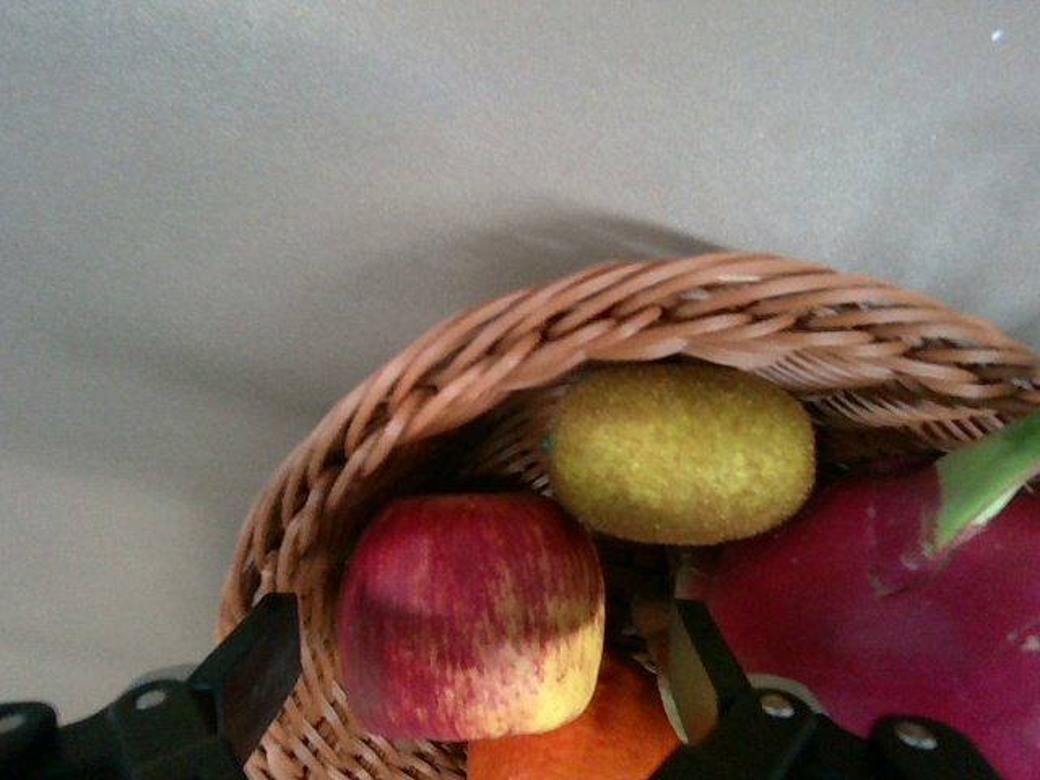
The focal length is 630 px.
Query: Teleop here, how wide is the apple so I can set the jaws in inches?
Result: Something like 2.6 inches.
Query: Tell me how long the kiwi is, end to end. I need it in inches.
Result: Best guess, 2.5 inches.
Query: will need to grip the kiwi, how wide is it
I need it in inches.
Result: I'd say 1.7 inches.
